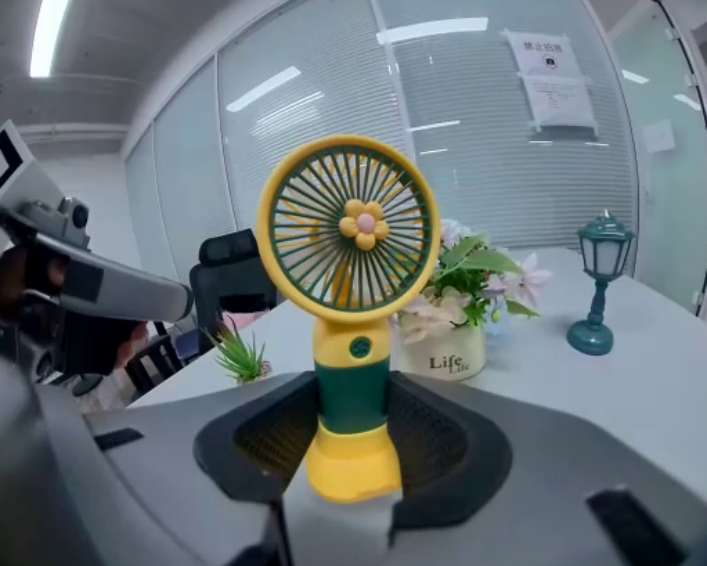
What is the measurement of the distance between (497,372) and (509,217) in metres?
0.763

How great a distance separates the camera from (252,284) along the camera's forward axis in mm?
1007

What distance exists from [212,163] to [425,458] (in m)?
1.670

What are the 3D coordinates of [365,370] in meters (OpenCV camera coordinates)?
(0.006, 0.042, 0.098)

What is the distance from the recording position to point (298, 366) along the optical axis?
326mm

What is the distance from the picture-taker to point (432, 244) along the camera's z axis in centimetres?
9.1

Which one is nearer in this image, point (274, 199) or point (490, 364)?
point (274, 199)

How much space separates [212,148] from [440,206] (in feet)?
4.759

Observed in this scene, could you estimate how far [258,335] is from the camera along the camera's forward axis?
44.6cm

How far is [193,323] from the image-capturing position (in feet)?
5.908

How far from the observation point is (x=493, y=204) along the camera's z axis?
2.361ft

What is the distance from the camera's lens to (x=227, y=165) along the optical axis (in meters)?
1.080

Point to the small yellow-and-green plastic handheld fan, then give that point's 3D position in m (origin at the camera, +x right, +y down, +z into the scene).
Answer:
[349,231], at (-0.002, -0.021, 0.082)

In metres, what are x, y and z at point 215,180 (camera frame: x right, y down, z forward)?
(-0.927, -0.676, 1.153)

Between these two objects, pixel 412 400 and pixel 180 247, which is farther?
pixel 180 247

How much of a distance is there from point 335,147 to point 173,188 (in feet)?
6.868

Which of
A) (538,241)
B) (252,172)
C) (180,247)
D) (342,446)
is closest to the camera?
(342,446)

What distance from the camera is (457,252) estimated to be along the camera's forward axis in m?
0.181
